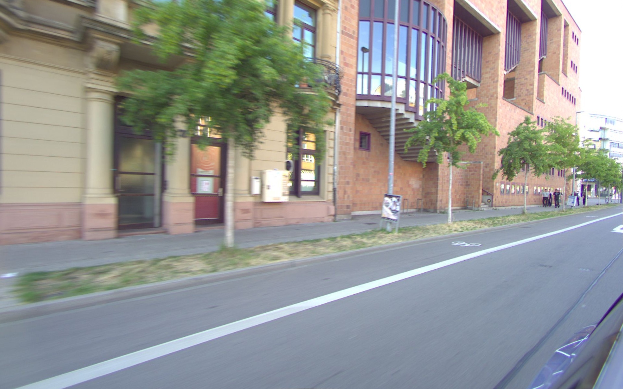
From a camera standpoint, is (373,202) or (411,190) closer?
(373,202)

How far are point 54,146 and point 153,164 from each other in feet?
7.45

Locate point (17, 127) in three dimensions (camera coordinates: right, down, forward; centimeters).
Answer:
(-610, -128, 677)

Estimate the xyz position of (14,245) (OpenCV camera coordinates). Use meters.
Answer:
(-6.00, 1.07, 6.59)

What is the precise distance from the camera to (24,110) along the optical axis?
685cm

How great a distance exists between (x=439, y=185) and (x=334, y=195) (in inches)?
344

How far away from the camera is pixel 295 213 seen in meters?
11.6

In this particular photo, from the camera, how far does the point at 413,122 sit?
585 inches

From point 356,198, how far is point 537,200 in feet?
80.2

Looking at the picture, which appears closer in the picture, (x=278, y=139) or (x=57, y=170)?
(x=57, y=170)

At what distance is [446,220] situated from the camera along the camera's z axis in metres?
14.0

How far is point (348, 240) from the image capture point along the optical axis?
8.92 metres

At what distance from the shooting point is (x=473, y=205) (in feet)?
75.2

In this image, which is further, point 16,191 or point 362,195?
point 362,195

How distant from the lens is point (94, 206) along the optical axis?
747 cm

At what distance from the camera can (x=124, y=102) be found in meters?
5.98

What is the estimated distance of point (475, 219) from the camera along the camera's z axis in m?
15.3

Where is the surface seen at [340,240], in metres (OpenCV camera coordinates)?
(0.90, 1.30, 8.86)

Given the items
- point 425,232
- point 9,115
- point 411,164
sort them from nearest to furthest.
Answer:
1. point 9,115
2. point 425,232
3. point 411,164

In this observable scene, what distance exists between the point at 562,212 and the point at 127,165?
26597 mm

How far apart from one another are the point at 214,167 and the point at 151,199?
2.11 metres

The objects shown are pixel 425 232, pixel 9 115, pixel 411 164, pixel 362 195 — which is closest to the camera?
pixel 9 115

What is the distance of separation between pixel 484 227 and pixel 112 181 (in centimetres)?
1307
